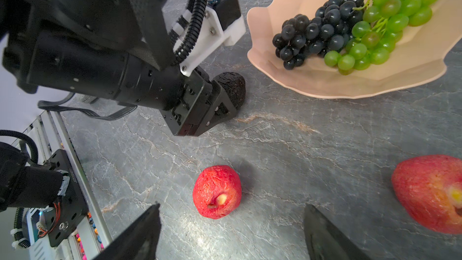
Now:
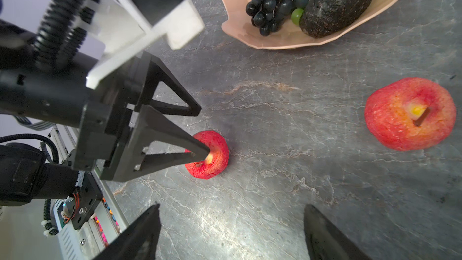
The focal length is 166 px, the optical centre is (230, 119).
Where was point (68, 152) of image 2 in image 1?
[52, 150]
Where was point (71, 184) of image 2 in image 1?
[52, 192]
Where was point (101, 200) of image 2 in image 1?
[85, 216]
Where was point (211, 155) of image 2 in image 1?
[224, 197]
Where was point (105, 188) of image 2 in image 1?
[92, 202]
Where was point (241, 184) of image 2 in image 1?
[251, 228]
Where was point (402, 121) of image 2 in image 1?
[443, 206]
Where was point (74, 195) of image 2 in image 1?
[55, 205]
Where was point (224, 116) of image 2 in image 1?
[236, 146]
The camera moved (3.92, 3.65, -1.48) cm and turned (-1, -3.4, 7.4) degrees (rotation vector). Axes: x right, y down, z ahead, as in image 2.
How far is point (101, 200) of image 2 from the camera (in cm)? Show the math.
In image 1: (85, 216)
Lens distortion: small, but non-square pixels can throw off triangulation
Depth by eye ≈ 32.4 cm
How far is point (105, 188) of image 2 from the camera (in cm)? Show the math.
In image 1: (92, 202)
Lens distortion: small
Corrected for the turn = (92, 202) rotated by (1, 3.4, -7.4) degrees = (120, 210)
Shift in y = 210 − 188 = 22 px
Pixels from centre = 210 − 119 = 91 px
Depth = (focal length × move down − pixels from centre × move ahead) ÷ shift = (166 × 3.65 − 91 × (-1.48)) ÷ 22 = (605.9 − (-134.68)) ÷ 22 = 740.58 ÷ 22 = 33.7 cm
